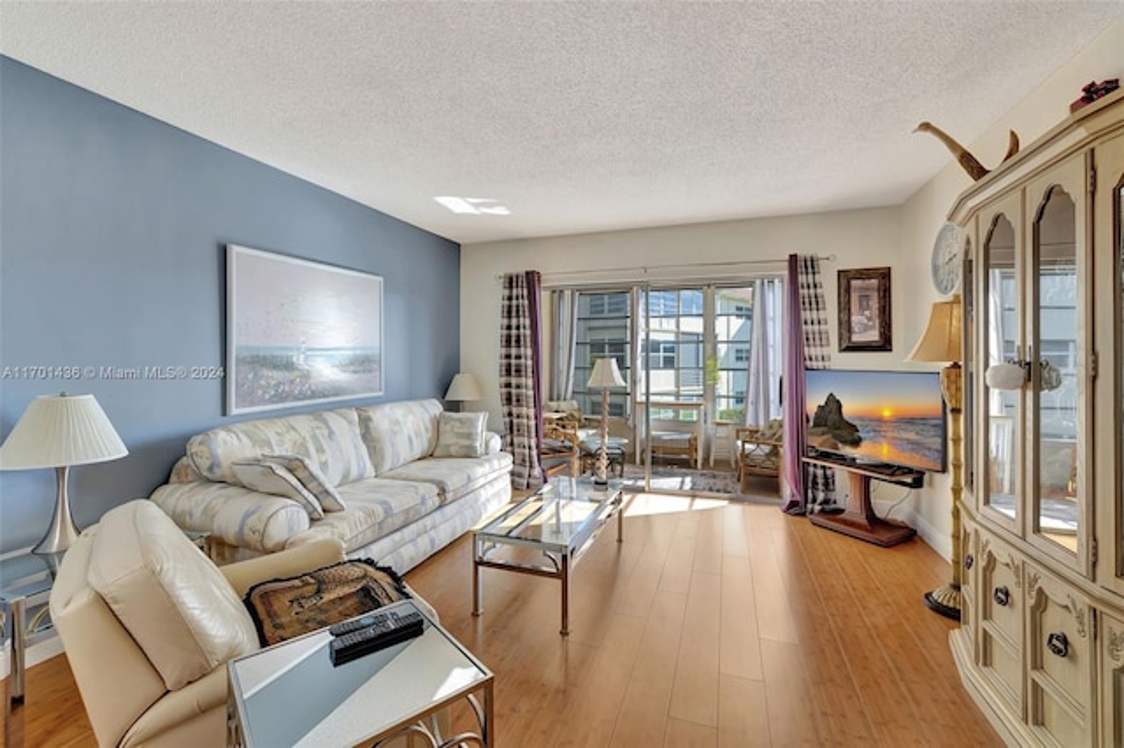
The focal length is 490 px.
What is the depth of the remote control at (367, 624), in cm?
142.6
